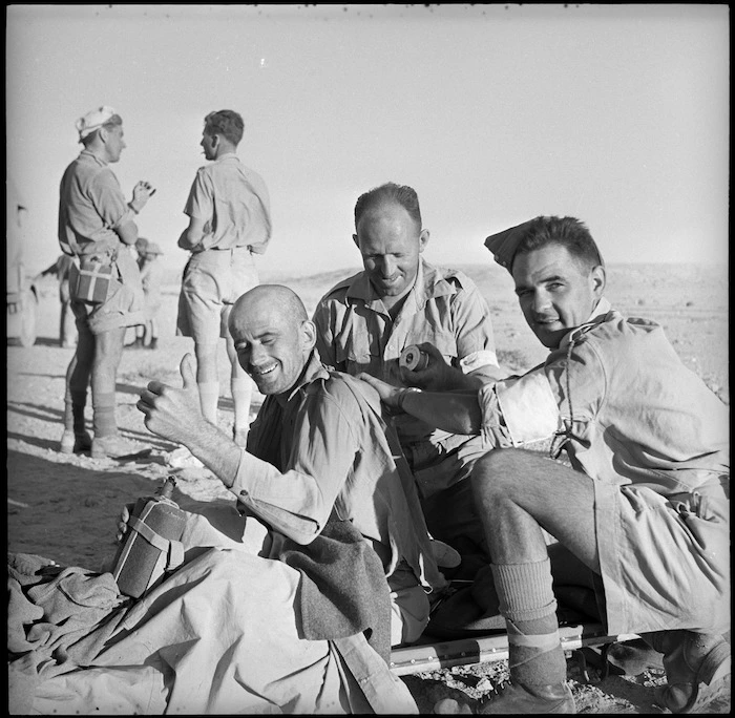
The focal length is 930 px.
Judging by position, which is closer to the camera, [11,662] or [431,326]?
[11,662]

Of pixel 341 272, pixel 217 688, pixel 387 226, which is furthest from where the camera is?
pixel 341 272

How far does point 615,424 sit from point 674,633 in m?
0.81

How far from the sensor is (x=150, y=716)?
283 centimetres

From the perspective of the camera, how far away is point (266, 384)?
3.38 metres

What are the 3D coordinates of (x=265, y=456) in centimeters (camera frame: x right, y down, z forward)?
(-39, 37, 357)

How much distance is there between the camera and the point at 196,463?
7.60m

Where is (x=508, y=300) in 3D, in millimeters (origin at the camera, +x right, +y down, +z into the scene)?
(2822, -1165, 18562)

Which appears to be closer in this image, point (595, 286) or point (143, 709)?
point (143, 709)

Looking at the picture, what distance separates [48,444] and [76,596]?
5.54 meters

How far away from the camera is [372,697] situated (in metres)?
2.89

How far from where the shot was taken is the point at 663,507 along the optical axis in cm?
310

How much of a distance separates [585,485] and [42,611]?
182 centimetres

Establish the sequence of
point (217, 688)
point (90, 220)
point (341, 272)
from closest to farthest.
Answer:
point (217, 688)
point (90, 220)
point (341, 272)

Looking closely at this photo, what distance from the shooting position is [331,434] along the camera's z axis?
3.11m

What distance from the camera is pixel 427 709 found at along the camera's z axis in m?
3.49

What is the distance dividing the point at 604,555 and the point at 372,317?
1.92m

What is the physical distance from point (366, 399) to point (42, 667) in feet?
4.48

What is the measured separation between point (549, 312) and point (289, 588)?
132cm

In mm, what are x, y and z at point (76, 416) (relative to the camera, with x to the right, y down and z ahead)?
(-2501, 491, 7973)

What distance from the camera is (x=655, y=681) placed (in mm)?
3695

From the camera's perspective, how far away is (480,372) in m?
3.97
